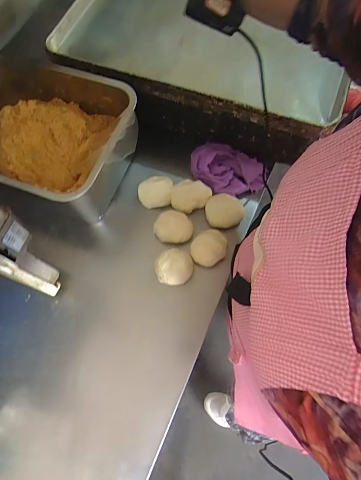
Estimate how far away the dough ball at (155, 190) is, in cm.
64.7
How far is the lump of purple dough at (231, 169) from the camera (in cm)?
66.0
